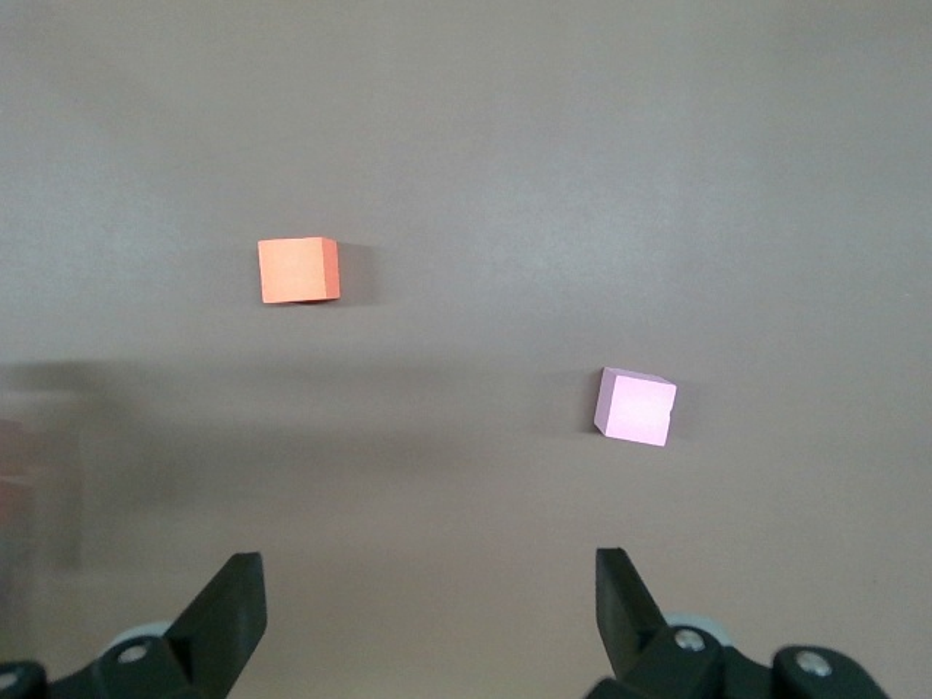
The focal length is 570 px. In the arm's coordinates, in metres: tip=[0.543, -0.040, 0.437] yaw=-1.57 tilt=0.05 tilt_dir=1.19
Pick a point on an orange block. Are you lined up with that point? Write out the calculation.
Orange block: at (299, 268)
Where the gripper would land: (474, 367)
Gap right in the image ≈ -0.163 m
Gap up in the image ≈ 0.104 m
Image right, in the arm's axes = (cos(yaw), sin(yaw)) = (cos(-1.57), sin(-1.57)) = (0.001, -1.000)
Image up, in the arm's axes = (-sin(yaw), cos(yaw)) = (1.000, 0.001)
Move = gap right · image right + gap up · image up = -0.163 · (0.001, -1.000) + 0.104 · (1.000, 0.001) = (0.104, 0.163) m
Target = tip + move = (0.543, -0.040) + (0.104, 0.163) = (0.647, 0.123) m
Length of the move = √(0.104² + 0.163²) = 0.193 m
Lined up (within 0.02 m)? 0.193 ≥ 0.02, so no
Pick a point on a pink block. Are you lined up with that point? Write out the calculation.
Pink block: at (635, 401)
Where the gripper would land: (474, 367)
Gap right in the image ≈ 0.157 m
Gap up in the image ≈ -0.027 m
Image right, in the arm's axes = (cos(yaw), sin(yaw)) = (cos(-1.57), sin(-1.57)) = (0.001, -1.000)
Image up, in the arm's axes = (-sin(yaw), cos(yaw)) = (1.000, 0.001)
Move = gap right · image right + gap up · image up = 0.157 · (0.001, -1.000) + (-0.027) · (1.000, 0.001) = (-0.027, -0.157) m
Target = tip + move = (0.543, -0.040) + (-0.027, -0.157) = (0.516, -0.197) m
Length of the move = √((-0.027)² + (-0.157)²) = 0.159 m
Lined up (within 0.02 m)? 0.159 ≥ 0.02, so no
